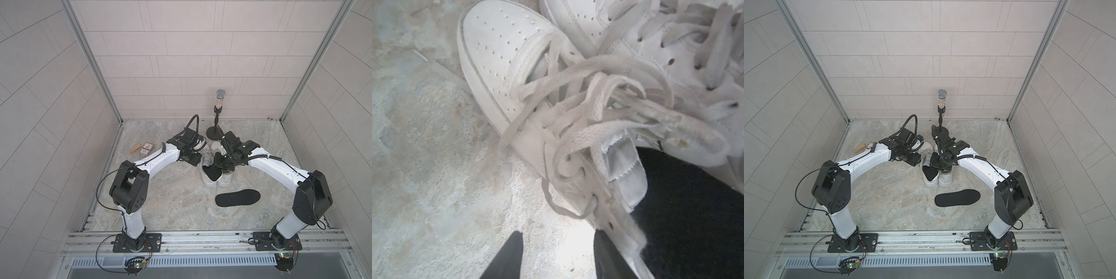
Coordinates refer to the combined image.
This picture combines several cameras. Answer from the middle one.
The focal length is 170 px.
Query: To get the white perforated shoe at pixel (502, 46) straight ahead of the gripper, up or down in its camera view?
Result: up
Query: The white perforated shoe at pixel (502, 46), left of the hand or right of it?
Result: left
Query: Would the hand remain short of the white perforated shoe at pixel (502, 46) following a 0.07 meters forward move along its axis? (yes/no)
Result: yes
